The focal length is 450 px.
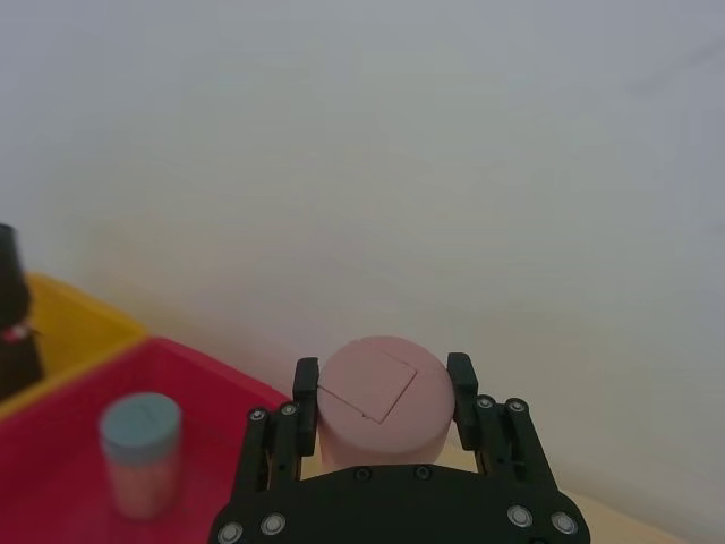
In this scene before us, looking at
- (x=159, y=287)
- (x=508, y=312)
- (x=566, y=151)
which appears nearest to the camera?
(x=566, y=151)

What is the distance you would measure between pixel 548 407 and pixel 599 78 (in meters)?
0.240

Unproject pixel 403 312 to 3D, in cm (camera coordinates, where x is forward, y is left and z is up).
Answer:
(37.6, -3.4, -3.4)

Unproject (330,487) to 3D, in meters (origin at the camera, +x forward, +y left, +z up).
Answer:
(0.108, 0.008, -0.053)

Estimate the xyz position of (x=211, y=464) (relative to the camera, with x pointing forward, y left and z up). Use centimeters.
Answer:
(37.7, 12.9, -16.4)

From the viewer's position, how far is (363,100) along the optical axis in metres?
0.334

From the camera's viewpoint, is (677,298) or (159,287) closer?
(677,298)

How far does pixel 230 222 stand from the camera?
16.49 inches

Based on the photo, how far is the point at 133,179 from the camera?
452mm

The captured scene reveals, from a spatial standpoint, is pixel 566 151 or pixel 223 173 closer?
pixel 566 151

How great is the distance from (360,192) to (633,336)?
22.5cm

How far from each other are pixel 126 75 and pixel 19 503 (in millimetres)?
364

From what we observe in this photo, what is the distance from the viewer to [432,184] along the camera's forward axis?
333 millimetres

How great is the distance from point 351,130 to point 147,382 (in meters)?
0.285

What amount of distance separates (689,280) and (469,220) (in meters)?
0.147

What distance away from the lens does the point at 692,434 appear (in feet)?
1.037

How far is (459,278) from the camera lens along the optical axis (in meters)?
0.347

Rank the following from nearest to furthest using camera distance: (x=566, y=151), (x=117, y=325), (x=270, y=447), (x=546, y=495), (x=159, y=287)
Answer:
(x=546, y=495) → (x=270, y=447) → (x=566, y=151) → (x=117, y=325) → (x=159, y=287)

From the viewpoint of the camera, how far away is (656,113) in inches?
10.52

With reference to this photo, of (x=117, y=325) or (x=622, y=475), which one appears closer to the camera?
(x=622, y=475)

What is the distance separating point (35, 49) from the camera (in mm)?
448

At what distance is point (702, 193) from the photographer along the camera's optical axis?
27.1 centimetres

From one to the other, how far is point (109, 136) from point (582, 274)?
453 mm
